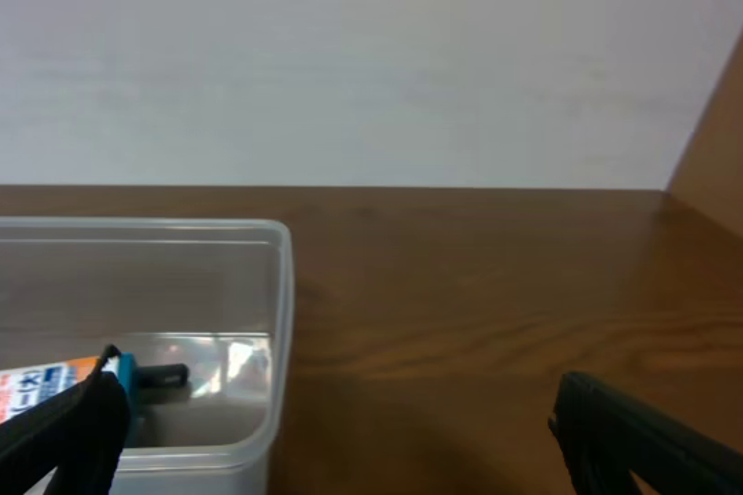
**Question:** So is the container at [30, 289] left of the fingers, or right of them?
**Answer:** Looks like left.

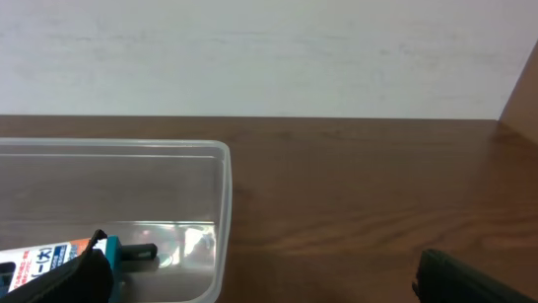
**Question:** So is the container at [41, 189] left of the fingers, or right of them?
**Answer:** Looks like left.

